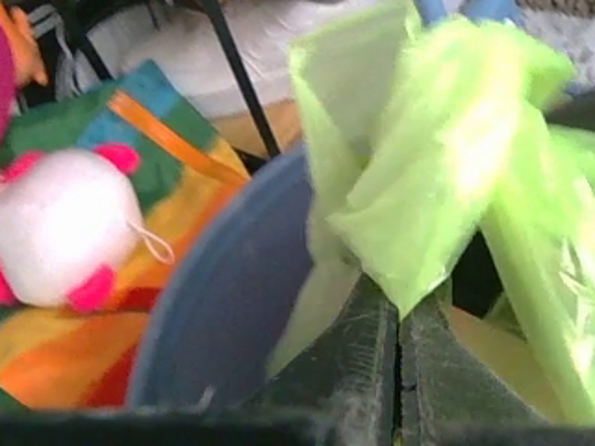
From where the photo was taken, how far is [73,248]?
56.6cm

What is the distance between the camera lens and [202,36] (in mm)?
681

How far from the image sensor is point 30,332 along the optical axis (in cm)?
57.6

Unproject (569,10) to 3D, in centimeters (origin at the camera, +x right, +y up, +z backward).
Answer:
(28.4, 22.3, -71.9)

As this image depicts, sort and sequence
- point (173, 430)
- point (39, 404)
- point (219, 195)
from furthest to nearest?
point (219, 195) → point (39, 404) → point (173, 430)

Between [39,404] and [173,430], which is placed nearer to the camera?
[173,430]

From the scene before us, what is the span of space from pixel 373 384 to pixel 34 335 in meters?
0.527

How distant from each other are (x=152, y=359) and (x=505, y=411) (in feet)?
0.640

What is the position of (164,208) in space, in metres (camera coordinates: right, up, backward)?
(-0.112, 0.013, -0.643)

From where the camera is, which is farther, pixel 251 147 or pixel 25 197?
pixel 251 147

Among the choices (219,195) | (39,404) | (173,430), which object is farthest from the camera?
(219,195)

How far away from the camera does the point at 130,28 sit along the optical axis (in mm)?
737

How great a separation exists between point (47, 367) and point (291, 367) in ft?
1.618

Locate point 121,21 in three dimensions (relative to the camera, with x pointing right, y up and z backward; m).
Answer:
(-0.169, 0.198, -0.734)

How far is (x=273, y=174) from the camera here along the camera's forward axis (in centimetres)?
29.6

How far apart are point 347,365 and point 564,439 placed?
0.062 m

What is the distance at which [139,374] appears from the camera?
10.03 inches

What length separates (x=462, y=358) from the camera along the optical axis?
0.096 m

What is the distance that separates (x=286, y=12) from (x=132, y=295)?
26.7 centimetres

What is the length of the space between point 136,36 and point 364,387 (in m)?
0.702

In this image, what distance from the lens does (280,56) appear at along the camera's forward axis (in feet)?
2.143

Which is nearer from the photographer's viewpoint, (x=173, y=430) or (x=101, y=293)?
(x=173, y=430)

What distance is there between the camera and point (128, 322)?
22.00 inches
